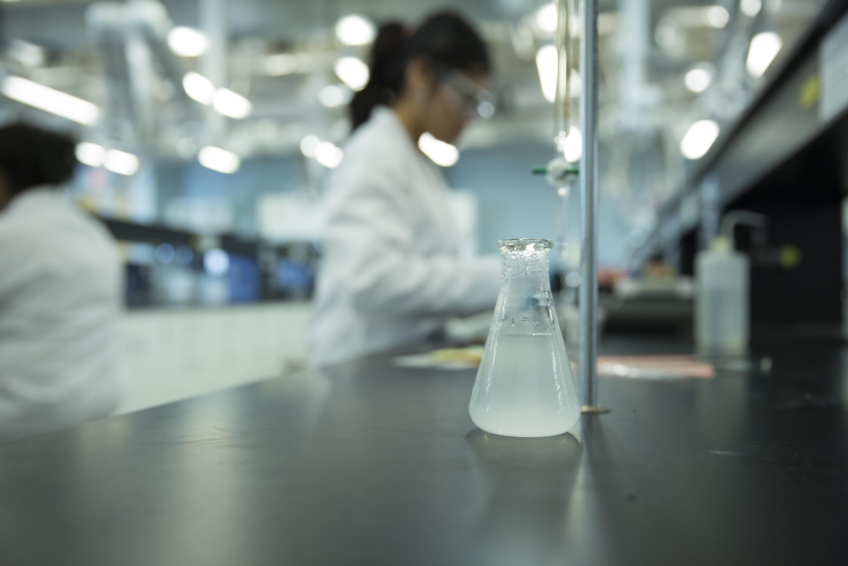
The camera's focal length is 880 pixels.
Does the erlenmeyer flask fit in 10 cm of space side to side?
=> yes
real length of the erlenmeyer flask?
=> 16.8 cm
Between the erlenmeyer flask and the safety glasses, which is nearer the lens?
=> the erlenmeyer flask
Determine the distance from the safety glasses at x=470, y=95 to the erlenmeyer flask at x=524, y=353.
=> 86.2 cm
